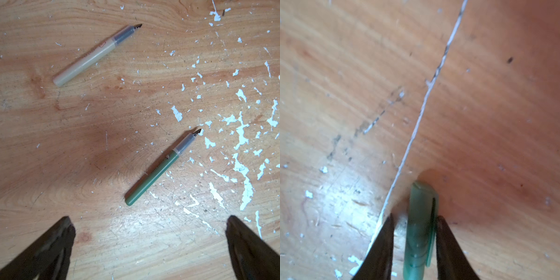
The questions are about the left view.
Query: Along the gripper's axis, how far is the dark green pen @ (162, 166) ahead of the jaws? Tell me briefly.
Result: 0.088 m in the pointing direction.
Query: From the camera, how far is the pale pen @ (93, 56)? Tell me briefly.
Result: Somewhere near 0.179 m.
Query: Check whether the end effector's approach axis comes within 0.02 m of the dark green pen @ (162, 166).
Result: No.
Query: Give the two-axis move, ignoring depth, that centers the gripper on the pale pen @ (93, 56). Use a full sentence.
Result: Move 0.061 m to the left and 0.083 m up to align with the pale pen @ (93, 56).
